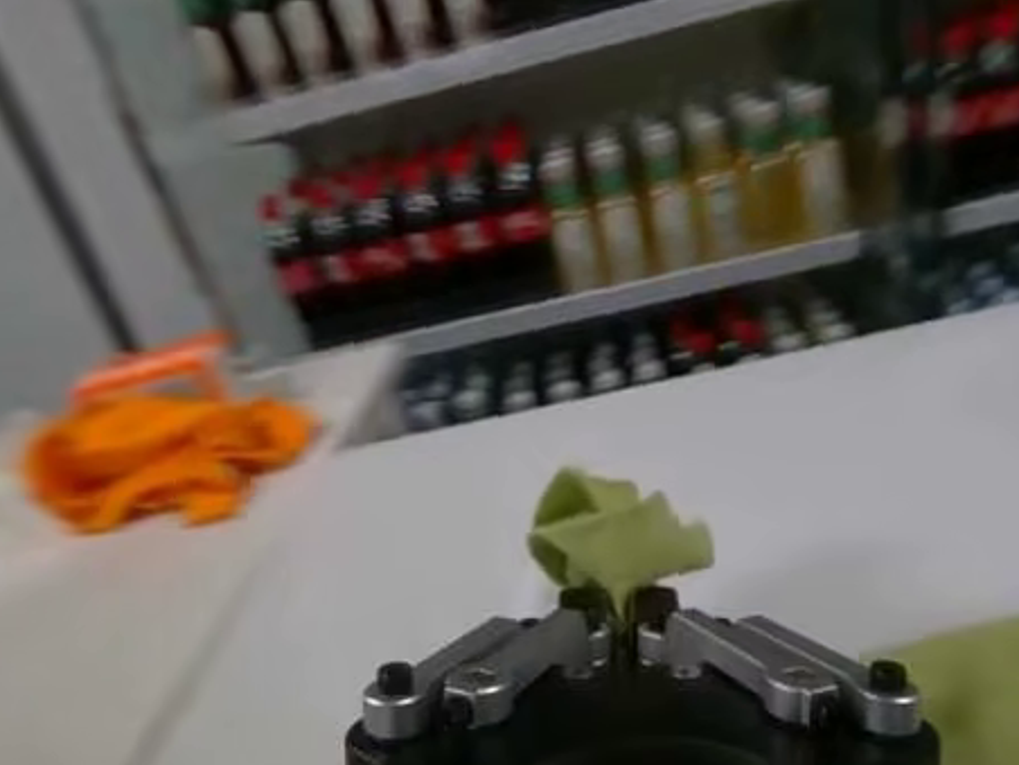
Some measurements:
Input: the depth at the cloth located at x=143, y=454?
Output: 0.670 m
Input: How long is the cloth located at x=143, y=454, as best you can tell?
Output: 0.243 m
